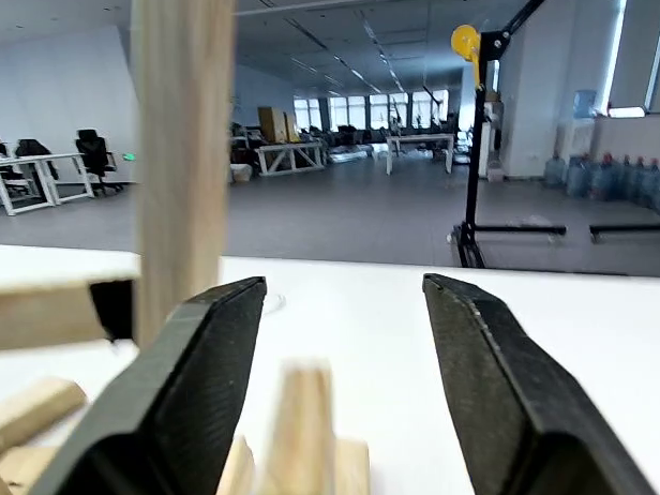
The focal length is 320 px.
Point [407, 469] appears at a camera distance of 18.2 cm.
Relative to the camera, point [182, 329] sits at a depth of 6.5 cm.
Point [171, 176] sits 10.6 cm from the camera.
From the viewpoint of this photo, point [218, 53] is 11.4 cm away.
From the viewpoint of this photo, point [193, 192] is 10.8 cm away.
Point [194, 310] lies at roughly 7.0 cm from the camera.
